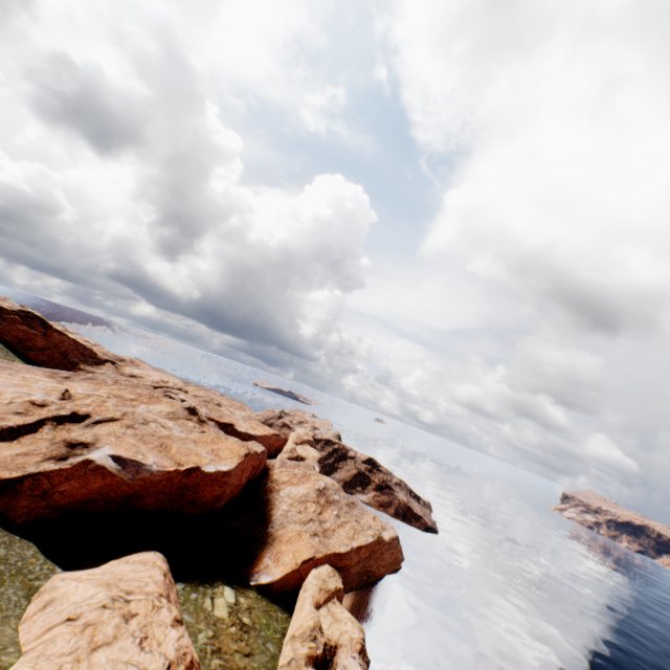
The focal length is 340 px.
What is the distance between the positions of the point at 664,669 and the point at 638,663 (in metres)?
5.68

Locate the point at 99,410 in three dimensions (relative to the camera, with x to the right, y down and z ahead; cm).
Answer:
(-2833, 915, 4038)

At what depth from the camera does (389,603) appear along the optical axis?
44.7 metres

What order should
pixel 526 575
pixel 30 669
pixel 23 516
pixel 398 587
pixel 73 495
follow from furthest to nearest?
pixel 526 575
pixel 398 587
pixel 73 495
pixel 23 516
pixel 30 669

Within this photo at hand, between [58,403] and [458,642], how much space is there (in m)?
56.0

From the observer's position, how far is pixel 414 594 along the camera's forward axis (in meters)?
49.1

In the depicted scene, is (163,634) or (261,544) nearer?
(163,634)

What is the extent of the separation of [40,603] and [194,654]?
9962mm

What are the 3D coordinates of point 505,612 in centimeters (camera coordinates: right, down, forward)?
(2710, 4428, 5338)

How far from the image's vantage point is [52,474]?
2714cm

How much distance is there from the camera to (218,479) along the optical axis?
129 feet

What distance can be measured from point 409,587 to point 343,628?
77.2ft

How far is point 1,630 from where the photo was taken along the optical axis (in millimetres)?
18219

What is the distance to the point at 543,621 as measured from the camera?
5525cm

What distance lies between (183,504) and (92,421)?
46.3ft

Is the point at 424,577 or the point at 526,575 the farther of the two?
the point at 526,575

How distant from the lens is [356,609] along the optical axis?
41.0 m

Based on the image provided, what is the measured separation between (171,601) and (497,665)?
40741mm

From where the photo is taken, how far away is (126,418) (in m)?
41.1

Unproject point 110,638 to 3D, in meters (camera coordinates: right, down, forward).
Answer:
(-12.41, 16.75, 18.52)

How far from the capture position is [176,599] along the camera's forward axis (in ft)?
88.8

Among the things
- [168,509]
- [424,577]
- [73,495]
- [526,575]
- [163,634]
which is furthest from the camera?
[526,575]

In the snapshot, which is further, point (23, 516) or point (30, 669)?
point (23, 516)
